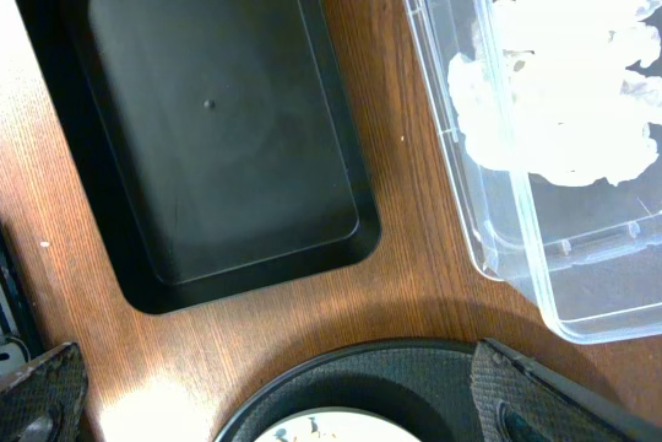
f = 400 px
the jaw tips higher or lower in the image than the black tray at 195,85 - Lower.
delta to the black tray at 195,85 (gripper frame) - Left by 0.06 m, up by 0.03 m, forward by 0.24 m.
